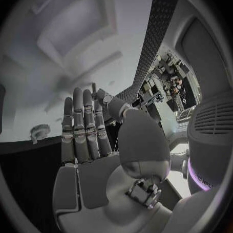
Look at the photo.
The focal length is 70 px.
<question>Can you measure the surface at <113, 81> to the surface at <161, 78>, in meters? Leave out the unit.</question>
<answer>2.345</answer>
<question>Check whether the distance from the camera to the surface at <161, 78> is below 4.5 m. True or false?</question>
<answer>true</answer>
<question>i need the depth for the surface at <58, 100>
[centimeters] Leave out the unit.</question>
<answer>10.8</answer>
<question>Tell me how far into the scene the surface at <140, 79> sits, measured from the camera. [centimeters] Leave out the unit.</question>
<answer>27.2</answer>
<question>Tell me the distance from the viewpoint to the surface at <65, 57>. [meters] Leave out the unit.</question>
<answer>0.058</answer>
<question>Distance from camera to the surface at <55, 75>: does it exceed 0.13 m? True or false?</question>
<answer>false</answer>
